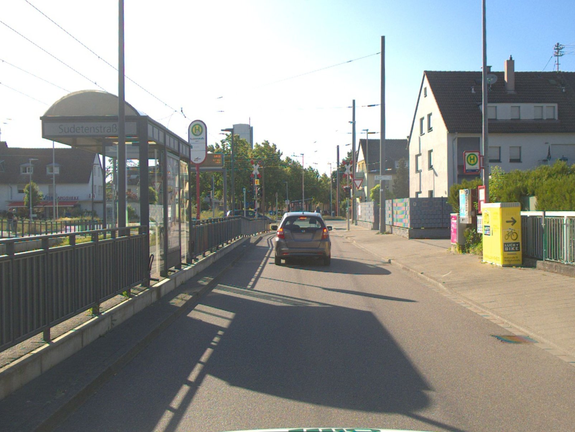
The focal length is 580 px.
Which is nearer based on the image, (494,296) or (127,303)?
(127,303)

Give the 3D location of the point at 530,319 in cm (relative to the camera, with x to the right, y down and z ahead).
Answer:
(349, 141, 824)

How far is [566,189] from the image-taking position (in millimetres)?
12658

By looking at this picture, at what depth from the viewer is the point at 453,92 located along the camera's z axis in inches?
1712

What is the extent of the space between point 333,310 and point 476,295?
311 cm

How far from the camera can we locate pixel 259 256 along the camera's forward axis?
19994mm

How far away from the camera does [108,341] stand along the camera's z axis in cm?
638

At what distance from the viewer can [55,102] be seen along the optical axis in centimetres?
954

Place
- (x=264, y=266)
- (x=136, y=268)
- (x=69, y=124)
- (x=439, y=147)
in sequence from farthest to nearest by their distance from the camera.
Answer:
(x=439, y=147) → (x=264, y=266) → (x=69, y=124) → (x=136, y=268)

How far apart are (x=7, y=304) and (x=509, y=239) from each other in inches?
478

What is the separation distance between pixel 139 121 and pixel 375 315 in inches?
190

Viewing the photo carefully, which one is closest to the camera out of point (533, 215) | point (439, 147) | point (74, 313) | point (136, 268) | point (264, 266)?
point (74, 313)

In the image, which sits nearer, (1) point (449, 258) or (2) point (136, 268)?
(2) point (136, 268)

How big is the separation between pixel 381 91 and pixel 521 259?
819 inches

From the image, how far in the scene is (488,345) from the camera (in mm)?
6807

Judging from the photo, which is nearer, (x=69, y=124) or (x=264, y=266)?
(x=69, y=124)

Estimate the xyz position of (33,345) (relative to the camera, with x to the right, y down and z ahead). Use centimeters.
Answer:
(-236, 114, 547)

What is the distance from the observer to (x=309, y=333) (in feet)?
24.1

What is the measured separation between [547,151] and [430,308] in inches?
1412

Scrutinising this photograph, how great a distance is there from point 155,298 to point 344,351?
157 inches

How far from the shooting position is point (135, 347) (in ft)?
20.4

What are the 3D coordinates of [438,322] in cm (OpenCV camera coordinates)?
(217, 145, 827)

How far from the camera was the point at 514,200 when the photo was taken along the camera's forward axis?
15.6 meters
